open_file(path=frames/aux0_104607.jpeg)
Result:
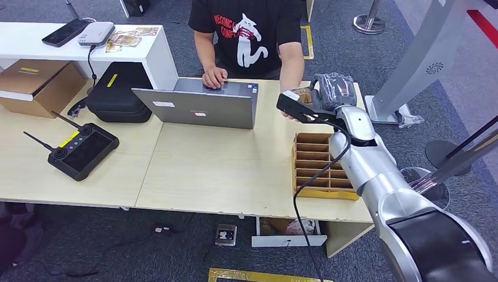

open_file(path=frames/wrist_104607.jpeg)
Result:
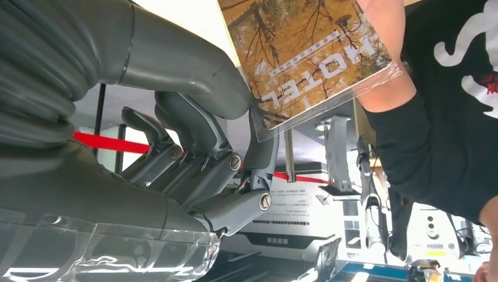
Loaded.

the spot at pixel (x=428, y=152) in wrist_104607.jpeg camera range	434 mm
